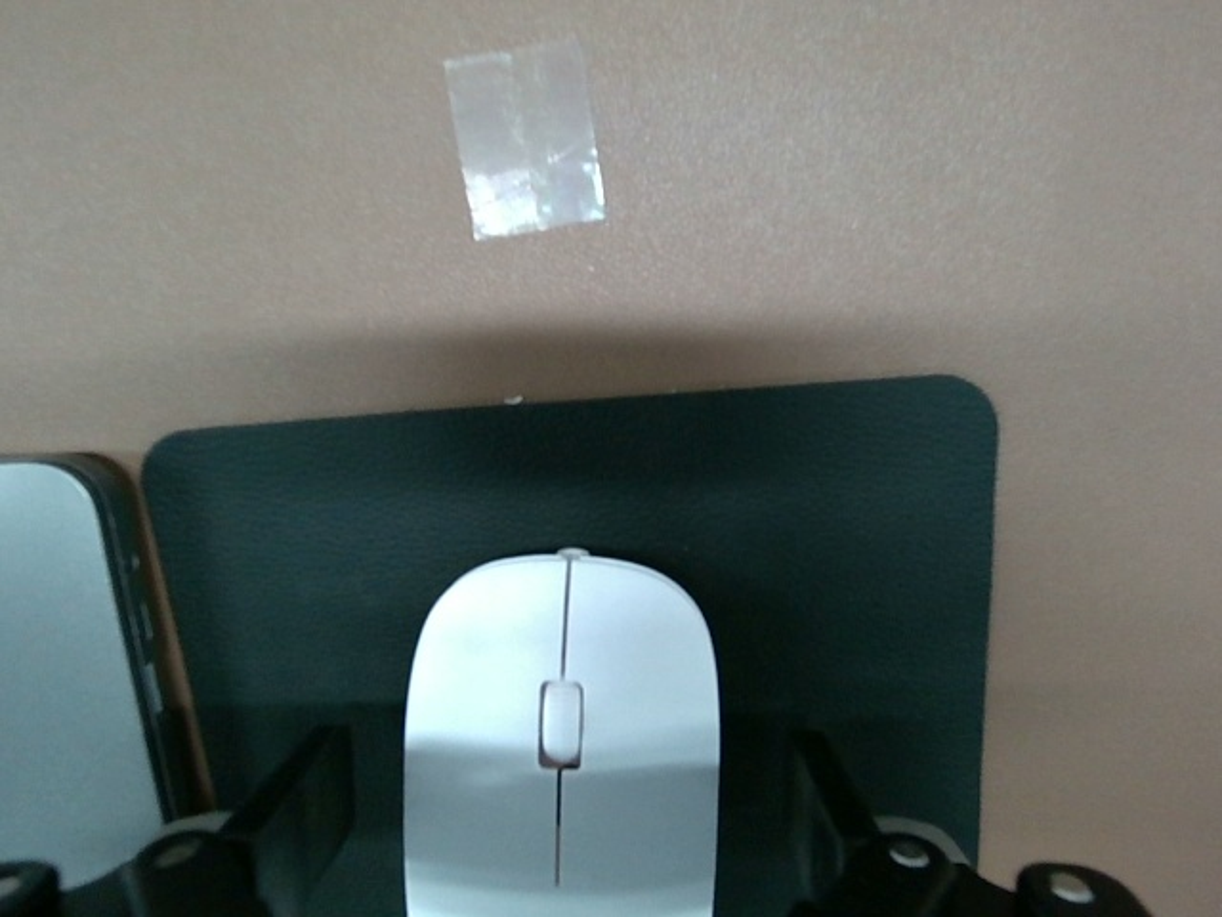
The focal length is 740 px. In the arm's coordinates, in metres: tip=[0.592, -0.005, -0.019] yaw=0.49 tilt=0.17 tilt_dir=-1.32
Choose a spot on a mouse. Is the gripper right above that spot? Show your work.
Mouse: pixel (562, 721)
Where the gripper would land: (570, 746)
Gap right in the picture ≈ 0.001 m
Gap up in the picture ≈ 0.022 m
Picture right, in the arm's axes = (cos(yaw), sin(yaw)) = (cos(0.49), sin(0.49)) = (0.882, 0.471)
Picture up, in the arm's axes = (-sin(yaw), cos(yaw)) = (-0.471, 0.882)
Move = gap right × picture right + gap up × picture up = 0.001 × (0.882, 0.471) + 0.022 × (-0.471, 0.882) = (-0.009, 0.020) m
Target = tip + move = (0.592, -0.005) + (-0.009, 0.020) = (0.583, 0.015) m
Distance to move = √((-0.009)² + 0.020²) = 0.022 m
Lined up (within 0.02 m)? 0.022 ≥ 0.02, so no
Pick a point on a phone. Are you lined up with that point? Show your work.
Phone: pixel (96, 759)
Where the gripper would land: (570, 746)
Gap right in the picture ≈ -0.092 m
Gap up in the picture ≈ 0.010 m
Picture right, in the arm's axes = (cos(yaw), sin(yaw)) = (cos(0.49), sin(0.49)) = (0.882, 0.471)
Picture up, in the arm's axes = (-sin(yaw), cos(yaw)) = (-0.471, 0.882)
Move = gap right × picture right + gap up × picture up = -0.092 × (0.882, 0.471) + 0.010 × (-0.471, 0.882) = (-0.086, -0.035) m
Target = tip + move = (0.592, -0.005) + (-0.086, -0.035) = (0.506, -0.040) m
Distance to move = √((-0.086)² + (-0.035)²) = 0.093 m
Lined up (within 0.02 m)? 0.093 ≥ 0.02, so no
